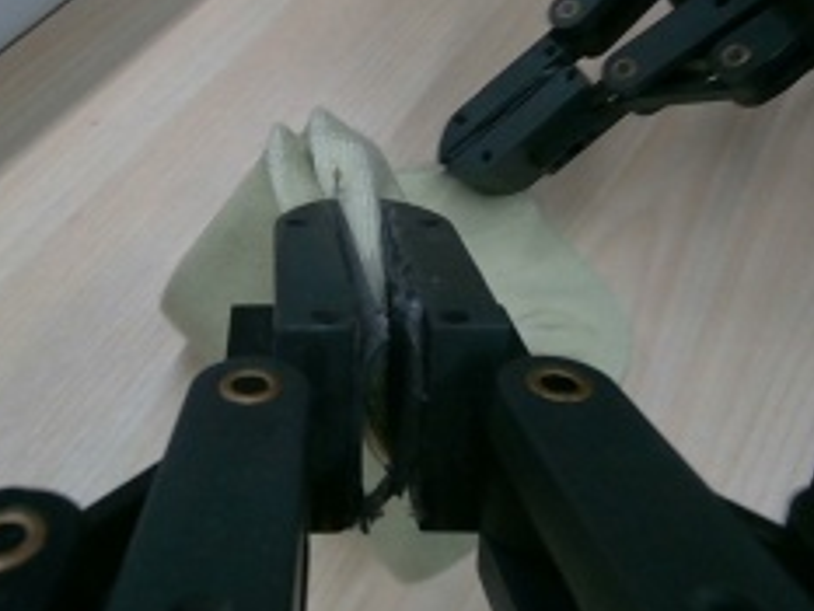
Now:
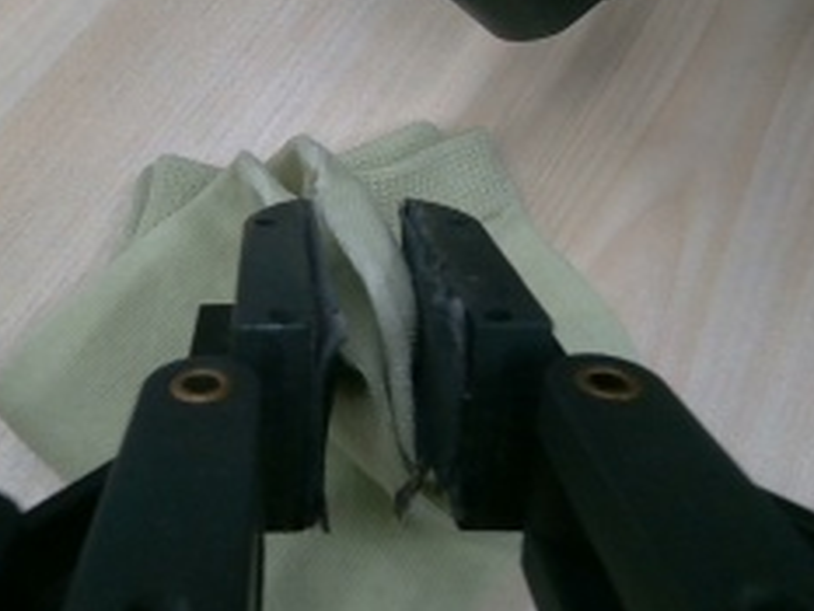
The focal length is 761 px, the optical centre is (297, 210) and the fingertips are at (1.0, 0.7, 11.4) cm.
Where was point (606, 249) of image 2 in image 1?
[599, 243]
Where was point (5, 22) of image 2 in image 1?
[164, 59]
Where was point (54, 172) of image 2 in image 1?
[201, 164]
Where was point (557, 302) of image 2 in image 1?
[565, 274]
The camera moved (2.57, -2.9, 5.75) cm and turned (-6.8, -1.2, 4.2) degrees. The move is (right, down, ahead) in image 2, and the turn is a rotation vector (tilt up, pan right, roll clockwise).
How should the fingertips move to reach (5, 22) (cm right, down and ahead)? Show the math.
Match in image 1: (164, 59)
Lens distortion: small
Corrected for the turn = (164, 59) rotated by (6.8, 1.2, -4.2) degrees = (162, -27)
Disparity in x = 162 − 5 = 157 px
Pixels from centre = 162 − 297 = -135 px
Depth = (focal length × move right − pixels from centre × move ahead) ÷ disparity = (761 × 2.57 − (-135) × 5.75) ÷ 157 = (1955.77 − (-776.25)) ÷ 157 = 2732.02 ÷ 157 = 17.4 cm
Right of the camera = (x − centre x) × depth ÷ focal length = (5 − 297) × 17.4 ÷ 761 = -6.7 cm
Down from the camera = (y − centre y) × depth ÷ focal length = (22 − 210) × 17.4 ÷ 761 = -4.3 cm
From the fingertips = (right, down, depth) − fingertips = (-6.7, -4.3, 17.4) − (1.0, 0.7, 11.4) = (-7.7, -5.0, 6.0) cm
Between the fingers? no
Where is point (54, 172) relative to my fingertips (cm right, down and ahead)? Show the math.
Match in image 1: (201, 164)
Lens distortion: small
Corrected for the turn = (201, 164) rotated by (6.8, 1.2, -4.2) degrees = (209, 79)
Disparity in x = 209 − 54 = 155 px
Pixels from centre = 209 − 297 = -88 px
Depth = (focal length × move right − pixels from centre × move ahead) ÷ disparity = (761 × 2.57 − (-88) × 5.75) ÷ 155 = (1955.77 − (-506)) ÷ 155 = 2461.77 ÷ 155 = 15.9 cm
Right of the camera = (x − centre x) × depth ÷ focal length = (54 − 297) × 15.9 ÷ 761 = -5.1 cm
Down from the camera = (y − centre y) × depth ÷ focal length = (172 − 210) × 15.9 ÷ 761 = -0.8 cm
From the fingertips = (right, down, depth) − fingertips = (-5.1, -0.8, 15.9) − (1.0, 0.7, 11.4) = (-6.1, -1.5, 4.5) cm
Between the fingers? no
